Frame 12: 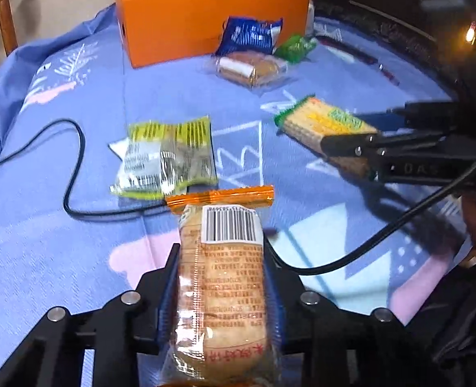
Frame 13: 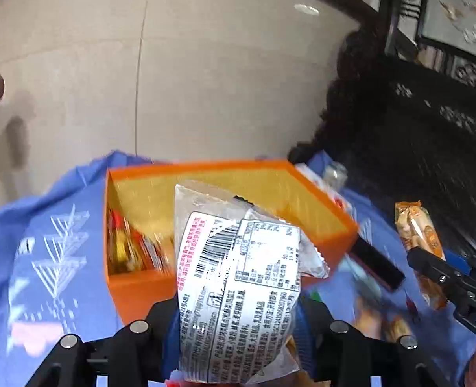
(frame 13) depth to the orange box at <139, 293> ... 20.3 centimetres
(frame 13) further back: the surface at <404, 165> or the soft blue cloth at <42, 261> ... the surface at <404, 165>
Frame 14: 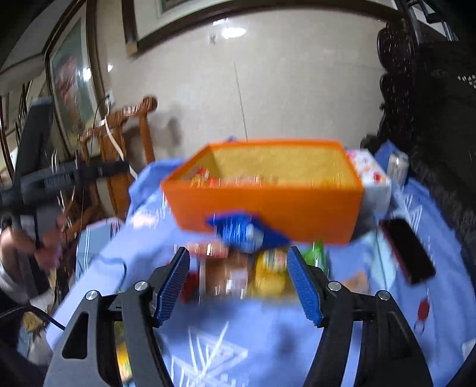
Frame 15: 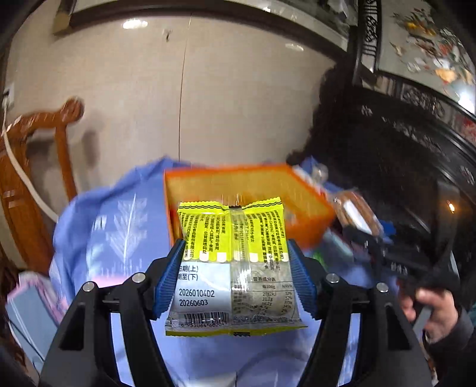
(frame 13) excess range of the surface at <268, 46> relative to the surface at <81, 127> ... 7.3 centimetres
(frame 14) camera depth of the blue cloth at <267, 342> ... 17.6 centimetres
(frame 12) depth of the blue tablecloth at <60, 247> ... 14.5 centimetres
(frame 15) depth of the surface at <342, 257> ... 38.5 centimetres
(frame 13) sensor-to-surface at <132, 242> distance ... 29.3 centimetres
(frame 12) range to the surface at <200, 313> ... 8.6 centimetres
